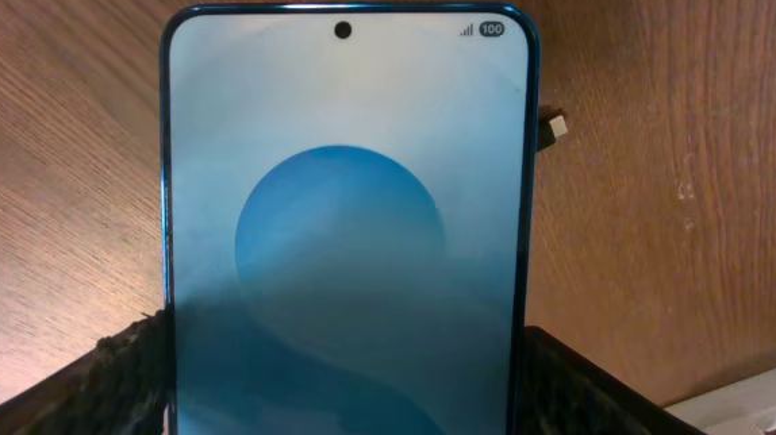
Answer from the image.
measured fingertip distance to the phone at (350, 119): 5.0 centimetres.
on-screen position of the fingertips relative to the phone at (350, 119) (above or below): Below.
